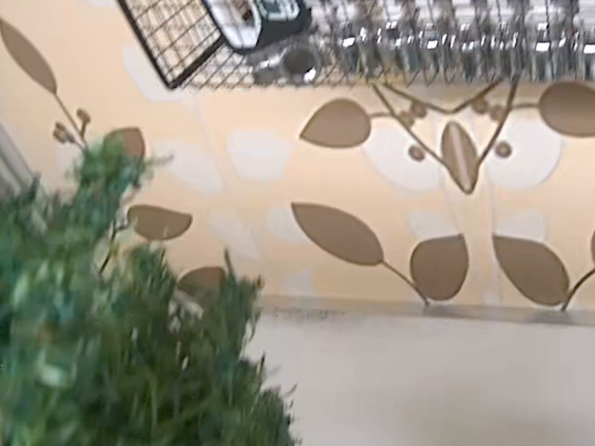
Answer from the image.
the spot at pixel [81, 42] observed depth = 73 cm
measured depth of the spot at pixel [480, 143] = 56 cm
the spot at pixel [594, 27] camera range = 30 cm
measured depth of the spot at pixel [506, 33] = 33 cm
camera depth of the spot at pixel [557, 354] = 57 cm
the spot at pixel [540, 179] camera range = 55 cm
the spot at pixel [81, 42] to the spot at pixel [594, 27] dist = 57 cm
